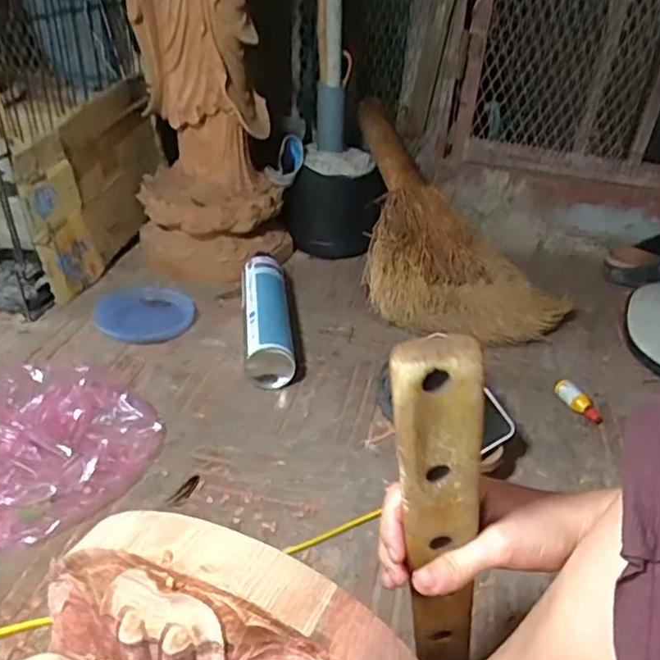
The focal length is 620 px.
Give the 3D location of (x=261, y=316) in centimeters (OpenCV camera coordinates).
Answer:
(-9.0, -1.5, 84.0)

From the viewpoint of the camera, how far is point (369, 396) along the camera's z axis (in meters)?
0.816

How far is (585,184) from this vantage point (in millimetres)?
1127

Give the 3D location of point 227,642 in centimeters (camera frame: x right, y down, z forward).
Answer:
(-4.8, 14.7, 28.3)

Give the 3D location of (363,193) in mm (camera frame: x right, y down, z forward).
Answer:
(58, -223, 1058)

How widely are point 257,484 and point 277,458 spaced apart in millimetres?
43

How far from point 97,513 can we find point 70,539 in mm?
35

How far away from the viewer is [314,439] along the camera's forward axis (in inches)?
29.35

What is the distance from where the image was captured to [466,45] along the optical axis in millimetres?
1077

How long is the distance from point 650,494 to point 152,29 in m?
0.944

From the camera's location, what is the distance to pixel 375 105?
1126 mm

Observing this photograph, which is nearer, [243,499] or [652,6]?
[243,499]

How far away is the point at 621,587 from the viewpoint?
0.891 feet

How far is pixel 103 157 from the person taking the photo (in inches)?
41.12

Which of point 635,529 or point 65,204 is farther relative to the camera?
point 65,204

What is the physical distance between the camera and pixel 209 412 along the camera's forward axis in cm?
76.8

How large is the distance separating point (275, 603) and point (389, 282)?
2.258ft

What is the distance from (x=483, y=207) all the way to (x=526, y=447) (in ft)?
1.959

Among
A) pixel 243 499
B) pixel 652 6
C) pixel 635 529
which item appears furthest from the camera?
pixel 652 6

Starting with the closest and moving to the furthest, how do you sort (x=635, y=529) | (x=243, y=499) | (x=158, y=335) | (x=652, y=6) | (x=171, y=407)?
(x=635, y=529) < (x=243, y=499) < (x=171, y=407) < (x=158, y=335) < (x=652, y=6)

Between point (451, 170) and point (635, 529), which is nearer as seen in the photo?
point (635, 529)

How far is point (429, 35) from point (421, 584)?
0.998 meters

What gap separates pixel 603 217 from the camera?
115.3cm
